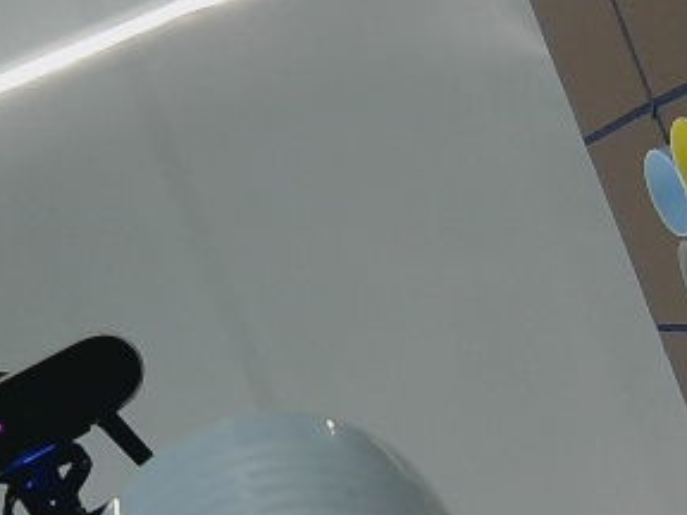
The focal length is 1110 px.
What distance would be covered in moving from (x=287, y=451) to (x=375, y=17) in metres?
2.39

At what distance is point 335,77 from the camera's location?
249.0 cm

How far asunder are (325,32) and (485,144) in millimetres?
427

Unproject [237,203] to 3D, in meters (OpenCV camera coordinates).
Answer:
(-0.237, -0.119, 2.485)

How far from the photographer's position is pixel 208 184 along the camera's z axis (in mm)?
2481

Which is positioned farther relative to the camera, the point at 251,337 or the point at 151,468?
the point at 251,337

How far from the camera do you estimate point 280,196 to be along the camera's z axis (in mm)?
2490

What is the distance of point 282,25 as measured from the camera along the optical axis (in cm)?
248.2

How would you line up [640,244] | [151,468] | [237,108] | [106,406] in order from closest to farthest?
[151,468]
[106,406]
[640,244]
[237,108]

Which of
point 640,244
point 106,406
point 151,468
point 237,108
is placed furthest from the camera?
point 237,108

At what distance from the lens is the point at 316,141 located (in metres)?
2.49

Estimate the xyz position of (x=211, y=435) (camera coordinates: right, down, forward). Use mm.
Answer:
(-21, 28, 172)

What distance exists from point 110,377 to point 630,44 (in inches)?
36.17

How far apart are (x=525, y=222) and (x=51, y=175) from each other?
1061mm

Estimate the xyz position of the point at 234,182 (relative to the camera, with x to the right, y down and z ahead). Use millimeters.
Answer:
(-242, -167, 2484)

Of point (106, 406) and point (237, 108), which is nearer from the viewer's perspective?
point (106, 406)

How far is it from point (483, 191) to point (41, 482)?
2.26 m

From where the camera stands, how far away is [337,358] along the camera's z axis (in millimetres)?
2502

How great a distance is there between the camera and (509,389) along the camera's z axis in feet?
8.27

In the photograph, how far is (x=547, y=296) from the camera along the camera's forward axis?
252.1 cm

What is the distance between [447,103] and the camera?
2504mm

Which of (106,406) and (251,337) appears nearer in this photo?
(106,406)

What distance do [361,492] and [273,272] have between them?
7.682 feet
